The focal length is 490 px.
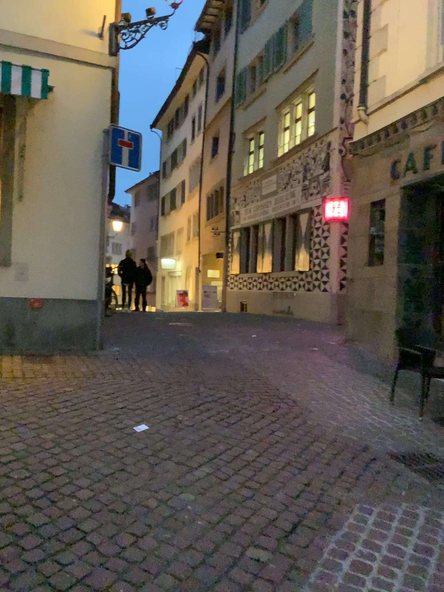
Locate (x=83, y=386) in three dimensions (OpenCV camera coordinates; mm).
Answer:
(-1325, 929, 4719)

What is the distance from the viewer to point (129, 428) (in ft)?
12.3

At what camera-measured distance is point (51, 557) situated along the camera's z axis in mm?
2145

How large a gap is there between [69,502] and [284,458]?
1537 mm

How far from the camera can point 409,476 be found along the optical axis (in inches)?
134

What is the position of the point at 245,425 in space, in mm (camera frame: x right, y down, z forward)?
(200, 1130, 4078)

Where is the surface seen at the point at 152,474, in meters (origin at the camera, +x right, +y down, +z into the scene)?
(-0.42, 1.14, 3.02)

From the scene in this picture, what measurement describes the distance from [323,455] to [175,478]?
1.21 meters

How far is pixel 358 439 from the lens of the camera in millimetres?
4035

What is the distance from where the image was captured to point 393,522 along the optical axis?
8.91ft

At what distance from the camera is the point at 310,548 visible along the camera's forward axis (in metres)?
2.41

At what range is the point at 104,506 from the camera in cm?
259

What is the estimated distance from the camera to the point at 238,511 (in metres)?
2.70

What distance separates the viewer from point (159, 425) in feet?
12.7
